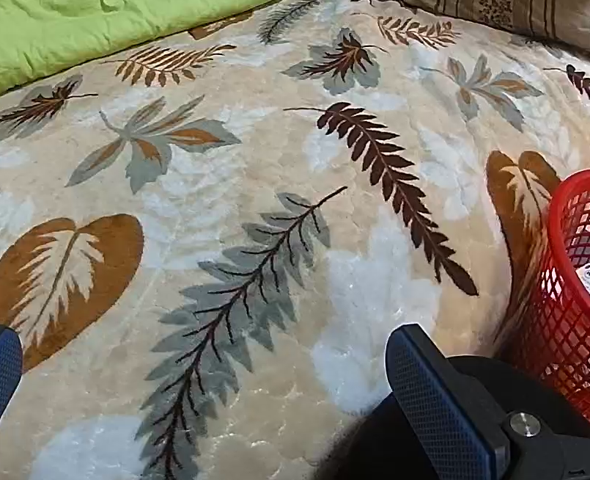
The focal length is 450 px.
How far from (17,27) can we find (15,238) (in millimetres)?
413

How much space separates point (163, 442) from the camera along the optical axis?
20.5 cm

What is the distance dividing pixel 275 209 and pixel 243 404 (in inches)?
5.68

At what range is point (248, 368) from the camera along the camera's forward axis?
0.237 m

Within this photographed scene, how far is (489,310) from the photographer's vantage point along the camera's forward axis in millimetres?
297

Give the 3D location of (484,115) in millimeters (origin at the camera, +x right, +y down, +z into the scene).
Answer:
(197, -119, 418)

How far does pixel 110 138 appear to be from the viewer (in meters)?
0.403

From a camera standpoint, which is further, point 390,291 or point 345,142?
point 345,142

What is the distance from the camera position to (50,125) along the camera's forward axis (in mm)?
423

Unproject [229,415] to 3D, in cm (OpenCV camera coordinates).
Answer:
(-3.1, 9.1, 22.0)

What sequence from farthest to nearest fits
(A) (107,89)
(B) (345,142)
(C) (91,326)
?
(A) (107,89)
(B) (345,142)
(C) (91,326)

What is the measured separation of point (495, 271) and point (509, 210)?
2.33 inches

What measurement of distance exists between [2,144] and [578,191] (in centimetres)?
56.7

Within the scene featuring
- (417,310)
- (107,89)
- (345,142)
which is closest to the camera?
(417,310)

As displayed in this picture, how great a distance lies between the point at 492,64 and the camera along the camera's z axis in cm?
50.7

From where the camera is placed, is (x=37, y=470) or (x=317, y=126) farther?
(x=317, y=126)

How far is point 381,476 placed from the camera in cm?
18.9

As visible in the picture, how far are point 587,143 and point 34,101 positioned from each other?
65.9 cm

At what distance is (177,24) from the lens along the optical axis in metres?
0.604

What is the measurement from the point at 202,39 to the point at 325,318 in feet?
1.621

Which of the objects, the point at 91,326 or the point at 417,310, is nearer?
the point at 91,326

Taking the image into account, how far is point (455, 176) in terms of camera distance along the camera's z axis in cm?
34.6

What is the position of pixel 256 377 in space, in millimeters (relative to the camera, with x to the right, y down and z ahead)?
(-18, 74, 235)
